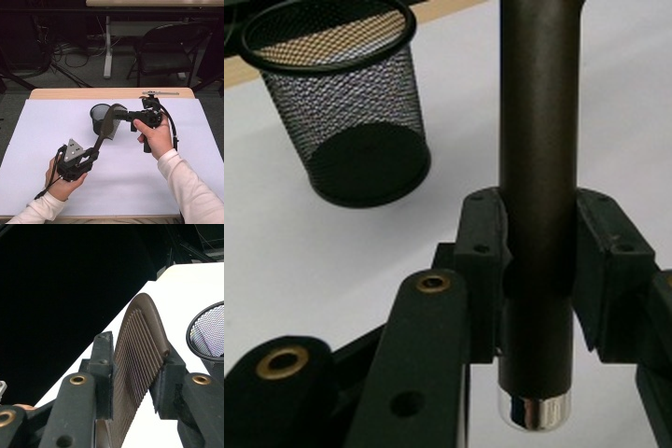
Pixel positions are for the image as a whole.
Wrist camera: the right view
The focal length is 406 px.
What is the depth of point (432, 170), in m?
0.283
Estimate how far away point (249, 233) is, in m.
0.244
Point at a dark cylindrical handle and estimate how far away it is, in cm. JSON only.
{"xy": [538, 187], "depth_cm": 8.4}
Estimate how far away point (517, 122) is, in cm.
8.2
